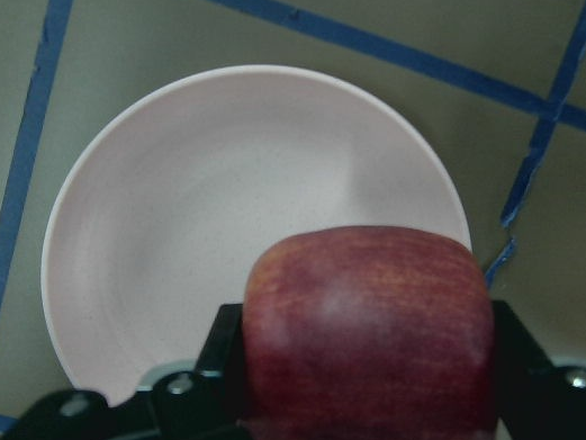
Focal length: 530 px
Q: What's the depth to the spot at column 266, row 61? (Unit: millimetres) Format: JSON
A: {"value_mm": 249}
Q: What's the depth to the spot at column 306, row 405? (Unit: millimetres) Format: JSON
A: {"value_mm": 124}
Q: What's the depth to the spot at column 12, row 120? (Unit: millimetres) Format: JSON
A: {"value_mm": 252}
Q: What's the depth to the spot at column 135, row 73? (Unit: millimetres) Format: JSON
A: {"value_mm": 249}
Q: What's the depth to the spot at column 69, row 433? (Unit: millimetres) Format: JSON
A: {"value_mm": 95}
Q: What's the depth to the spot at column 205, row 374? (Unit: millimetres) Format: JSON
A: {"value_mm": 115}
